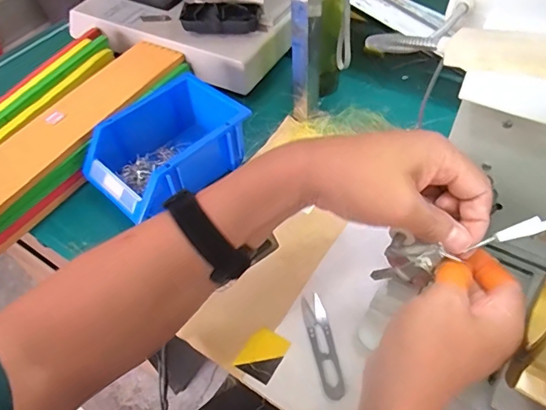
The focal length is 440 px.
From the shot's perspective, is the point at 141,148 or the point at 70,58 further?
the point at 70,58

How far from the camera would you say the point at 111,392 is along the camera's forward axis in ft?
3.989

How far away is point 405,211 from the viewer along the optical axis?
11.47 inches

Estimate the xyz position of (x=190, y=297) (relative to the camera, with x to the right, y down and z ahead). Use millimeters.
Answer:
(-59, 67, 317)

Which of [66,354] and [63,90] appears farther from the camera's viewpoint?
[63,90]

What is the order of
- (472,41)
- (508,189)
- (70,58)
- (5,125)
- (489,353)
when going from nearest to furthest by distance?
(472,41)
(489,353)
(508,189)
(5,125)
(70,58)

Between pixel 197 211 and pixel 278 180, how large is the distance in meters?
0.063

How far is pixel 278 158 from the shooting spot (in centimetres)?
29.5

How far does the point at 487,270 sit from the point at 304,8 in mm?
330

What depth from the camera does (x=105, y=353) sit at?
0.298m

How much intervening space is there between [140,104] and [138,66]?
12.5 centimetres

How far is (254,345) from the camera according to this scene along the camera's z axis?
42.7 cm

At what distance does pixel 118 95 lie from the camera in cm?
61.1

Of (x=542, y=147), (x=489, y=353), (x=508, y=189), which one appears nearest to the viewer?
(x=489, y=353)

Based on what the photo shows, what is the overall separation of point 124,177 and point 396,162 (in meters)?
0.390

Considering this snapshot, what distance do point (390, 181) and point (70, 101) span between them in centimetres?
49.6

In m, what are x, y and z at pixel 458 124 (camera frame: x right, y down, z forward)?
(0.168, -0.072, 0.403)

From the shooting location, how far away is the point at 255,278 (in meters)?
0.478

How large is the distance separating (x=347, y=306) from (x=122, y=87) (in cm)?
42.7

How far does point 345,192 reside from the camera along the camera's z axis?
0.299m

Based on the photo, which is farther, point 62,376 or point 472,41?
point 62,376

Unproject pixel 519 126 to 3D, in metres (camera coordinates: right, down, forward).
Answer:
(0.206, -0.065, 0.373)

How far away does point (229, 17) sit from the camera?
65.5cm
